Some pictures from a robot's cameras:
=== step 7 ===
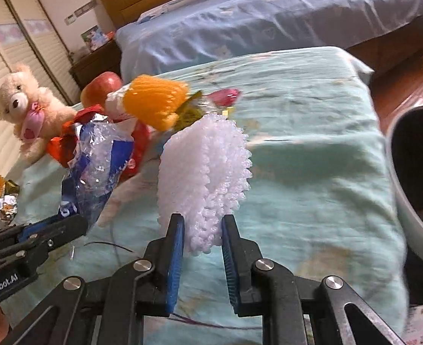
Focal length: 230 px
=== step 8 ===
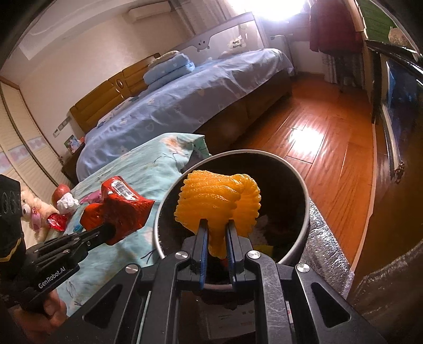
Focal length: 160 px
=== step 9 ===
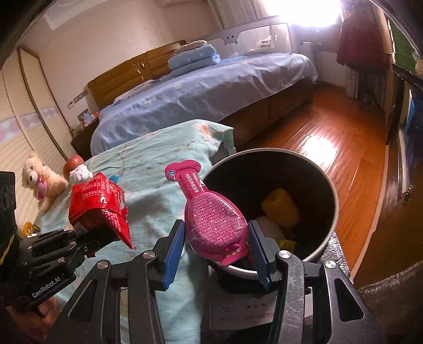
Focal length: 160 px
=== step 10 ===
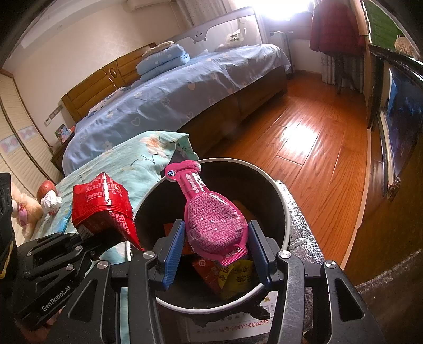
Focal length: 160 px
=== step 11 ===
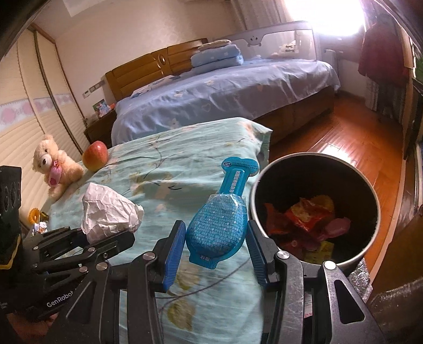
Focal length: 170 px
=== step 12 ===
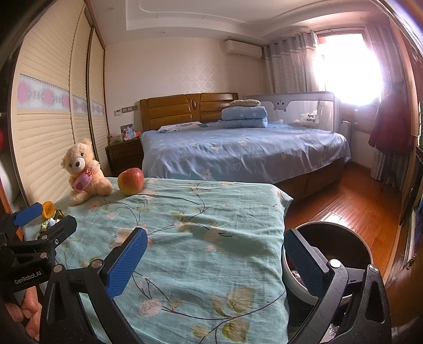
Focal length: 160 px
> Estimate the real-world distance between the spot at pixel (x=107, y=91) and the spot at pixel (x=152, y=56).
940 mm
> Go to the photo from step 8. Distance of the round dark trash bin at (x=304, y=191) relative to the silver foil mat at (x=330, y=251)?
271 mm
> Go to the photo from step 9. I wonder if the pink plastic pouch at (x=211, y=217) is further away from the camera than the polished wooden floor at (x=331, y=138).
nope
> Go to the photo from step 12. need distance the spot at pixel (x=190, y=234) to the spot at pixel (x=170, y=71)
2801 mm
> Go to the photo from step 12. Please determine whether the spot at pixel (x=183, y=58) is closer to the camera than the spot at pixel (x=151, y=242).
nope
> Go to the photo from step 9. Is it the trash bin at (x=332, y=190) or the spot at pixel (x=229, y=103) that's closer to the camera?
the trash bin at (x=332, y=190)
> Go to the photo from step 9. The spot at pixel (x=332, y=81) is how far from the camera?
1450 mm
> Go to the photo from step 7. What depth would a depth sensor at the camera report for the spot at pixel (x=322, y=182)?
168 mm
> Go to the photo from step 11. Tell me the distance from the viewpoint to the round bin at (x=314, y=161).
256 mm
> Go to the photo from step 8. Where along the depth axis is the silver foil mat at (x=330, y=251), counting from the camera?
295 mm
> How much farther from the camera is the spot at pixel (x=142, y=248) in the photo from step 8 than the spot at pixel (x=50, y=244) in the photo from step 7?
43 mm
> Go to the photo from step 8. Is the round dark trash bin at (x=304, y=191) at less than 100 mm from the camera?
nope
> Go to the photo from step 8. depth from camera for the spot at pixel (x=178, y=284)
64 mm
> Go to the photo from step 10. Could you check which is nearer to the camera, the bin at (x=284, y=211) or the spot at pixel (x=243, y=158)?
the bin at (x=284, y=211)
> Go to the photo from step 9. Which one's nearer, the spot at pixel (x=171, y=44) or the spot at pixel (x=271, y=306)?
the spot at pixel (x=271, y=306)
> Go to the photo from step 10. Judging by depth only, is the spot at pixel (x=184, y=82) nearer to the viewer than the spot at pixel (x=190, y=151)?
nope
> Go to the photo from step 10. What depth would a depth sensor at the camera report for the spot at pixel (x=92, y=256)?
101 mm
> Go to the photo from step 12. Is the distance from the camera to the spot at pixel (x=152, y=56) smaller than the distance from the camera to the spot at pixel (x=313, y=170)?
nope
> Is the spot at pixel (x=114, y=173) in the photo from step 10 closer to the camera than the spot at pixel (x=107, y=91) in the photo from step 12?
yep
